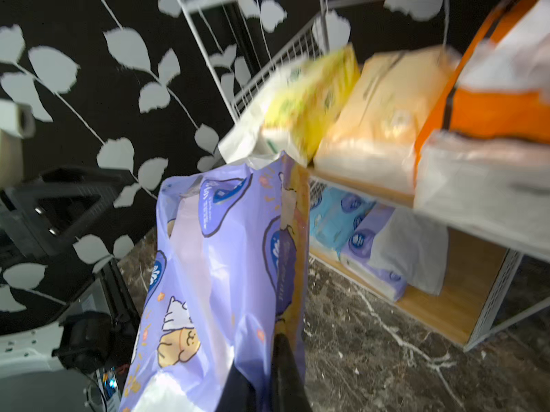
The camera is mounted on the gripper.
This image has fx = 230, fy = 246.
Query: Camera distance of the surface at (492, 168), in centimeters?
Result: 12.9 cm
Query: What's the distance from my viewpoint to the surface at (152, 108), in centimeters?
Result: 62.5 cm
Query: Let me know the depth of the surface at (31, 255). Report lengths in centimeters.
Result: 20.9 cm
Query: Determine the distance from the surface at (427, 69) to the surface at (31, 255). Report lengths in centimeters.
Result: 38.8 cm
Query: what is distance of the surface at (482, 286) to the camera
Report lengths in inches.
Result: 13.9 in
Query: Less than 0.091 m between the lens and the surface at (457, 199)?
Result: No
